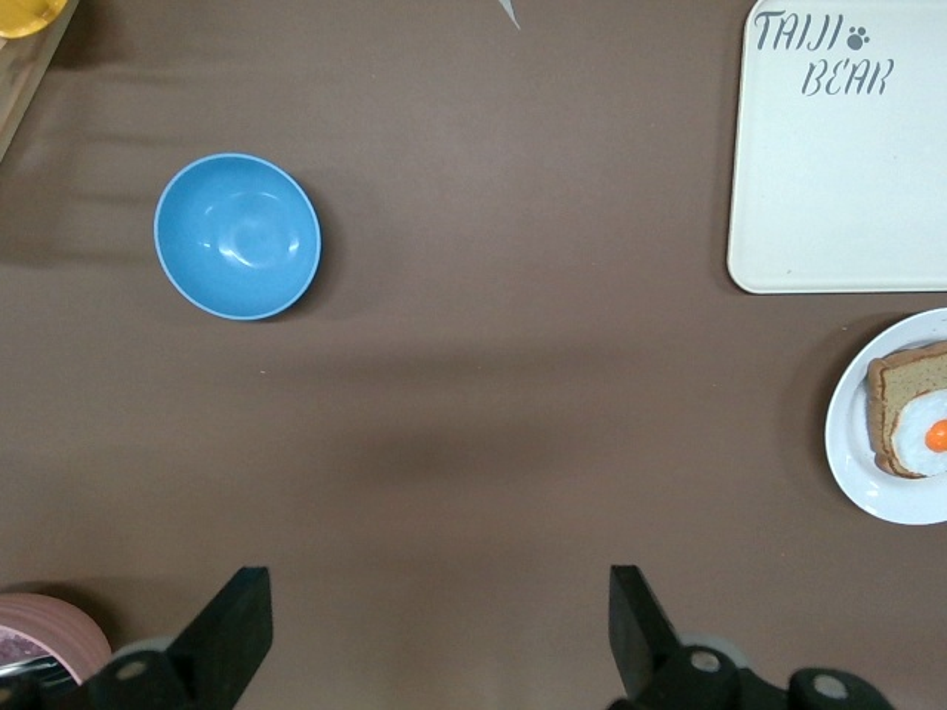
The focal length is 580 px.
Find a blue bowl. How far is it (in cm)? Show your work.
Position in the image: (238, 240)
Endpoints: (156, 236), (320, 236)
Size in pixels = 320 − 156 = 164 px
True size ≈ 13.0 cm
Distance from the camera = focal length × true size / size in pixels = 580 × 13.0 / 164 = 46.0 cm
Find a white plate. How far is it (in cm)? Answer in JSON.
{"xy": [912, 502], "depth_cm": 58.4}
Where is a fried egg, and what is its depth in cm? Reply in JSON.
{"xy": [919, 437], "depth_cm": 55.4}
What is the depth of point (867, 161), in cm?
52.6
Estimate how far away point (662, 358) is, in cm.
55.8
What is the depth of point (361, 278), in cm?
52.8
